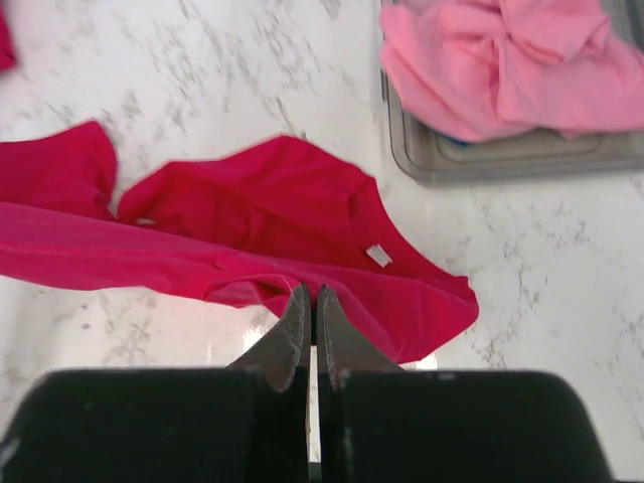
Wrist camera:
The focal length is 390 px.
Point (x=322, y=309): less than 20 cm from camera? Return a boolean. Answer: true
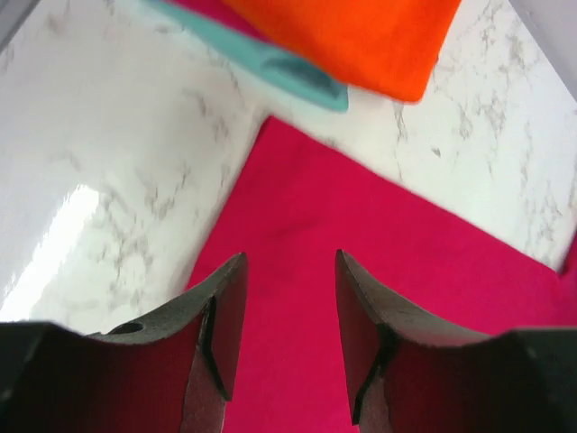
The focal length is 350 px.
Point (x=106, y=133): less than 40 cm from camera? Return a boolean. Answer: true
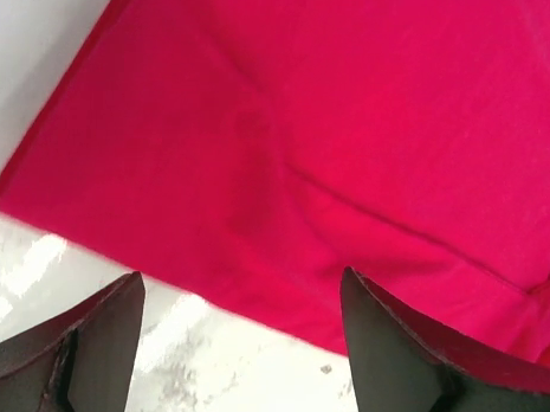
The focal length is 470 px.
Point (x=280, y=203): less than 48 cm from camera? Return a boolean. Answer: true
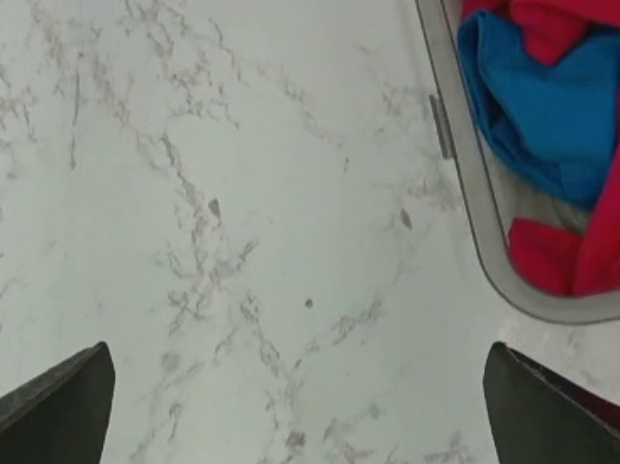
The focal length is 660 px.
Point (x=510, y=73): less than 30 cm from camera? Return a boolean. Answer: false
